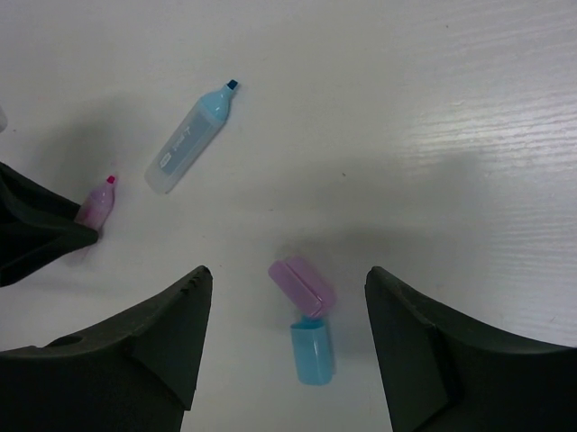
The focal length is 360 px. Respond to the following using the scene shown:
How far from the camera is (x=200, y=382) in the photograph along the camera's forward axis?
28.9cm

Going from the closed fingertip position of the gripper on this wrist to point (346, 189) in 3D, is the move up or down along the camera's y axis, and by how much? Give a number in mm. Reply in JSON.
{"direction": "up", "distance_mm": 41}

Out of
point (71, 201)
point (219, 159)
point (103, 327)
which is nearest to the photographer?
point (103, 327)

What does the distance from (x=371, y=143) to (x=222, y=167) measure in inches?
4.19

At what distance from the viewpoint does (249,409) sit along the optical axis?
27.2 cm

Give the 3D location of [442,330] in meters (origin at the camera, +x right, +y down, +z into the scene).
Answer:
(0.033, 0.025, 0.079)

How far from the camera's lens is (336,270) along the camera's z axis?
227 millimetres

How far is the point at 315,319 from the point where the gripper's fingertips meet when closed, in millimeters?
95

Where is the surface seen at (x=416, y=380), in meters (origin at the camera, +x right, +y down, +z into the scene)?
(0.032, 0.041, 0.090)

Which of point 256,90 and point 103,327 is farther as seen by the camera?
point 256,90

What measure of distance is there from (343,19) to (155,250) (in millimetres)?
218

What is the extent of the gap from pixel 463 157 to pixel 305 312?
129mm

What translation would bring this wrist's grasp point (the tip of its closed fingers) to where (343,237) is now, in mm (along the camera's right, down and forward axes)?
(34, -12, 74)

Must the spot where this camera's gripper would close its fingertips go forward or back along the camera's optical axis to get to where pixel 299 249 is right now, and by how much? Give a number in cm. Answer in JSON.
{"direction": "forward", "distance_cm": 8.7}

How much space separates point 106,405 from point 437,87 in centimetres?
19.8

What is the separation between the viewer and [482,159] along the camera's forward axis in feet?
0.61

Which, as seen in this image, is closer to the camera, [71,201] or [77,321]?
[71,201]

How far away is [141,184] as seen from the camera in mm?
285

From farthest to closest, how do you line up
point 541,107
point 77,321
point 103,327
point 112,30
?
point 77,321 > point 112,30 > point 541,107 > point 103,327

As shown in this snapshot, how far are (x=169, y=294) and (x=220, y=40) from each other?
0.20 m

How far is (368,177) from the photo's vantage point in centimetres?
21.1

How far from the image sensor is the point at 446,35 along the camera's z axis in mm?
185

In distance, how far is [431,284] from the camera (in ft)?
0.67

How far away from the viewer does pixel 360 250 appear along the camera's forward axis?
219 millimetres

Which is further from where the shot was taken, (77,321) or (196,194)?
(77,321)

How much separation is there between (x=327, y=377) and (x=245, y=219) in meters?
0.12

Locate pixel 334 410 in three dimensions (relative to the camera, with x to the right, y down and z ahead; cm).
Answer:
(2.8, 13.2, 24.2)
